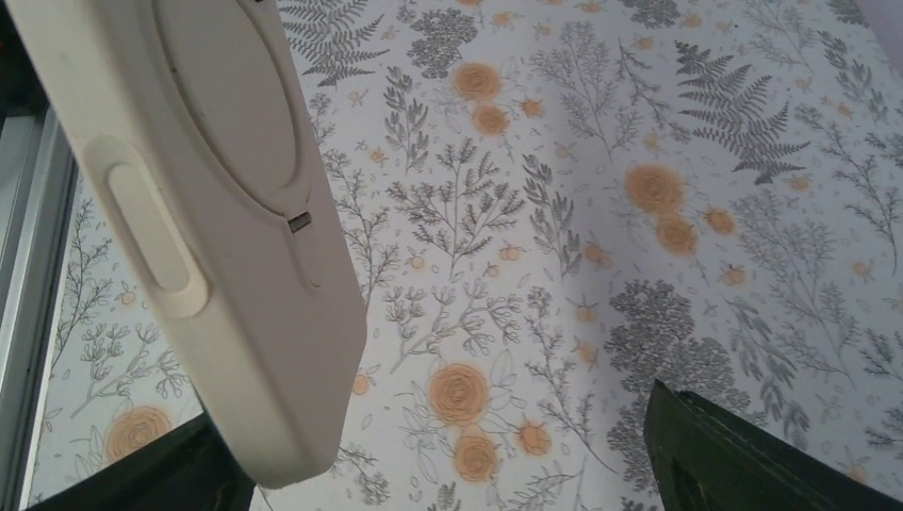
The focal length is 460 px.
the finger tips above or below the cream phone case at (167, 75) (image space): Below.
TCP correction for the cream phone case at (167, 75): 0.046 metres to the left, then 0.067 metres up.
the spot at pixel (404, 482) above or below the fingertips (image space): Below.
